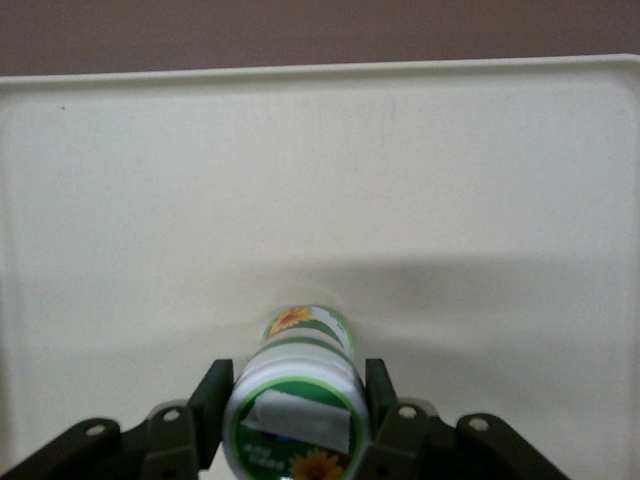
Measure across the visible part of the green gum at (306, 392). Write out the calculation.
Real size ~ 4.5 cm
Opposite edges: (231, 392), (363, 392)
Apparent size = 363 - 231 = 132 px
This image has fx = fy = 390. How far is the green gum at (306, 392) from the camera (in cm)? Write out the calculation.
Distance from the camera = focal length * real size / apparent size = 390 * 4.5 / 132 = 13.3 cm
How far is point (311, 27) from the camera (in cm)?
20.7
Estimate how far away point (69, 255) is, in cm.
21.8
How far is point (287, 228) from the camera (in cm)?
21.6
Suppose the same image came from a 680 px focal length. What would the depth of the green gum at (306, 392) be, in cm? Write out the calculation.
Distance from the camera = focal length * real size / apparent size = 680 * 4.5 / 132 = 23.2 cm
